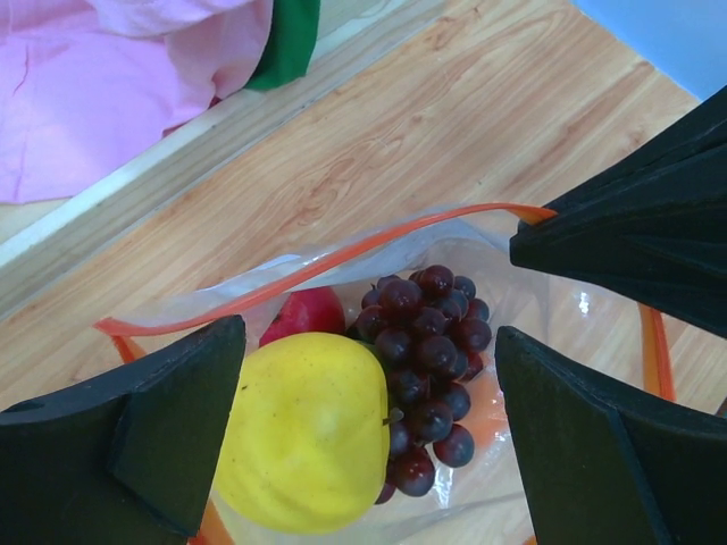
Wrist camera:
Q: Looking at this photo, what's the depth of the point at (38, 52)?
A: Approximately 39.9 centimeters.
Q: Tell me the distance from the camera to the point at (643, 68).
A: Approximately 48.9 centimeters.
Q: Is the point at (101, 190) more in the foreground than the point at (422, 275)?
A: No.
